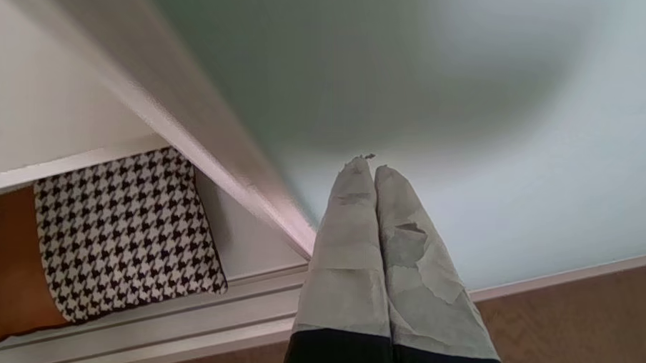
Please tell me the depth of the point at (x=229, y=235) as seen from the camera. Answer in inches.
29.6in
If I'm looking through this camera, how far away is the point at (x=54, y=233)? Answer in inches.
26.0in
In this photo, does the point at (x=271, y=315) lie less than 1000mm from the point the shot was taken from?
Yes
